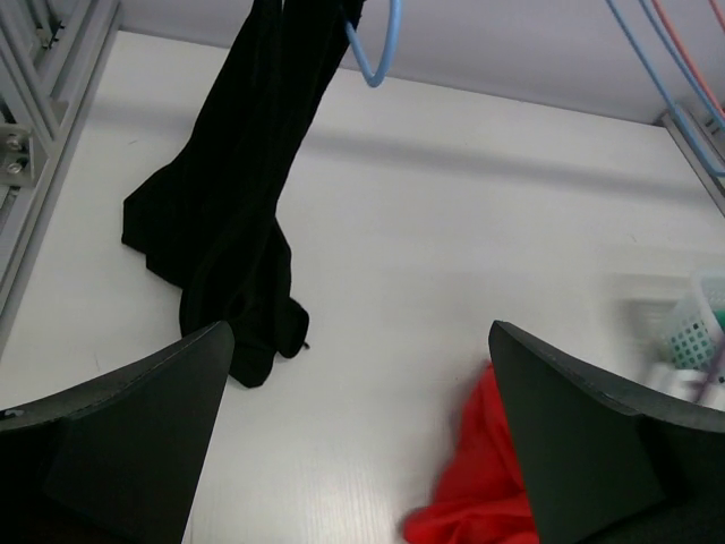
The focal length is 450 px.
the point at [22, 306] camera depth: 39.8 centimetres
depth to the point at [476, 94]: 75.8 centimetres
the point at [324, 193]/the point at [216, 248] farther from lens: The point at [324, 193]
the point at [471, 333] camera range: 50.7 centimetres
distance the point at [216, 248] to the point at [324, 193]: 25.6 centimetres
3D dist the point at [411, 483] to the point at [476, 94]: 63.1 centimetres
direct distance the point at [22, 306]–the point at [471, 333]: 44.8 centimetres
